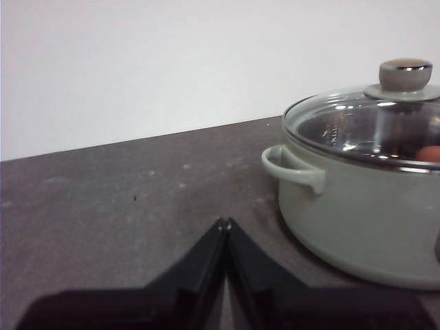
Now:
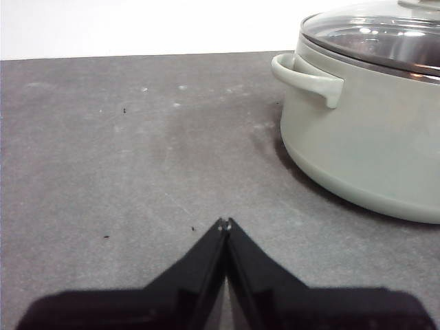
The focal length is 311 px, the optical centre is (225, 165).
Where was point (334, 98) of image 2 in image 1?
[319, 186]
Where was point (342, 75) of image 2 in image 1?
[323, 167]
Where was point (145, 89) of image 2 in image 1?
[152, 172]
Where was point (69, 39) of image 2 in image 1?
[81, 132]
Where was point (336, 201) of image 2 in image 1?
[341, 274]
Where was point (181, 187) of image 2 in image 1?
hidden
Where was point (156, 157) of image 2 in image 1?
[167, 245]
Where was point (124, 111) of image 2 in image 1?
[135, 198]
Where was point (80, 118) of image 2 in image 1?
[95, 211]
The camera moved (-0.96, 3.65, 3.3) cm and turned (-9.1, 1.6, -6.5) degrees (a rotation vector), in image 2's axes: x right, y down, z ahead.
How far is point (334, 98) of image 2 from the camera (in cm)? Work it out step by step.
Match in image 1: (319, 186)
Lens distortion: small
With the camera's turn undone = (319, 186) rotated by (9.1, -1.6, 6.5) degrees = (309, 147)
Disparity in y = 147 - 98 = 49 px
Pixels from centre = 147 - 165 = -18 px
Depth = (focal length * move down - pixels from centre * move ahead) / disparity = (311 * 3.65 - (-18) * 3.3) / 49 = (1135.15 - (-59.4)) / 49 = 1194.55 / 49 = 24.4 cm
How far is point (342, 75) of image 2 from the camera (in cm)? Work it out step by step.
Match in image 1: (323, 167)
Lens distortion: small
With the camera's turn undone = (323, 167) rotated by (9.1, -1.6, 6.5) degrees = (316, 128)
Disparity in y = 128 - 75 = 53 px
Pixels from centre = 128 - 165 = -37 px
Depth = (focal length * move down - pixels from centre * move ahead) / disparity = (311 * 3.65 - (-37) * 3.3) / 53 = (1135.15 - (-122.1)) / 53 = 1257.25 / 53 = 23.7 cm
